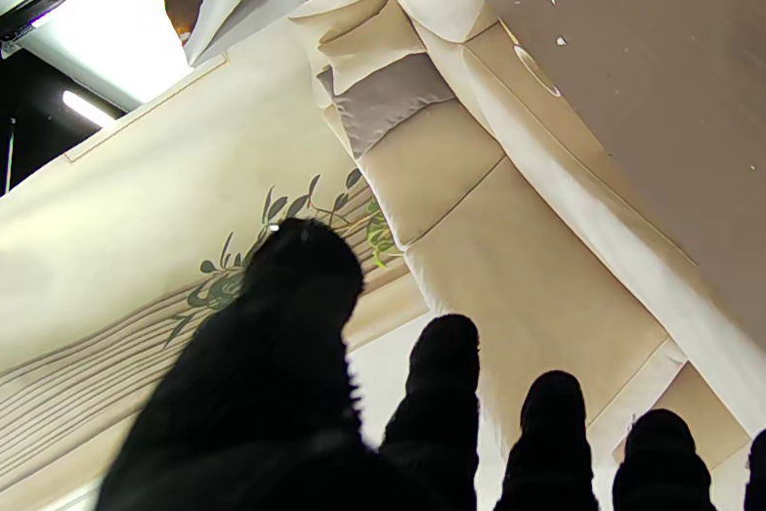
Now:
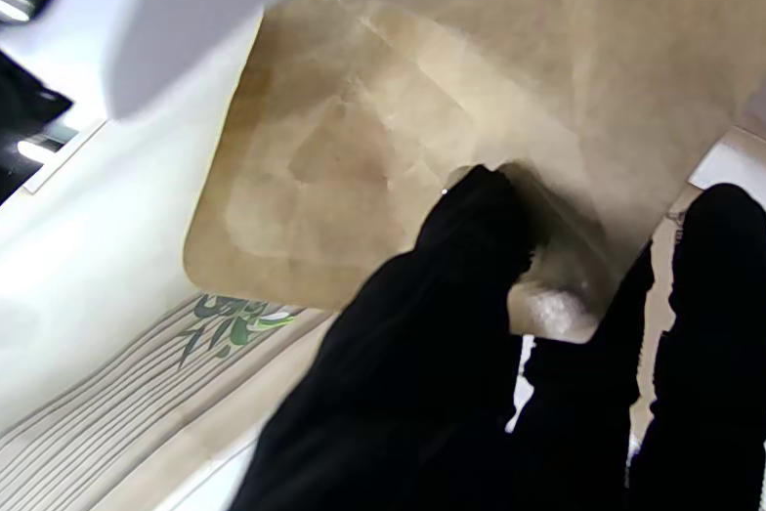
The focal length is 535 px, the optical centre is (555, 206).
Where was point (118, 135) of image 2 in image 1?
[159, 124]
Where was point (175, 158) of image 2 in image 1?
[200, 157]
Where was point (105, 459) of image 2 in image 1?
[87, 413]
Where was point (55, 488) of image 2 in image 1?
[40, 429]
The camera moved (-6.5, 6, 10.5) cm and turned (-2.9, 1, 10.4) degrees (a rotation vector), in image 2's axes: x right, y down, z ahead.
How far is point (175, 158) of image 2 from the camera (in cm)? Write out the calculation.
In image 1: (200, 157)
Lens distortion: small
With the camera's turn undone = (200, 157) rotated by (2.9, -1, -10.4) degrees = (180, 196)
Parallax in y = 196 - 158 = 38 px
Pixels from centre = 196 - 206 = -10 px
Depth = (focal length × move down - pixels from centre × move ahead) / parallax = (535 × 6 - (-10) × 10.5) / 38 = (3210 - (-105)) / 38 = 3315 / 38 = 87.2 cm
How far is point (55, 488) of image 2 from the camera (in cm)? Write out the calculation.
In image 1: (40, 429)
Lens distortion: too large to triangulate
Depth ≈ 59.3 cm
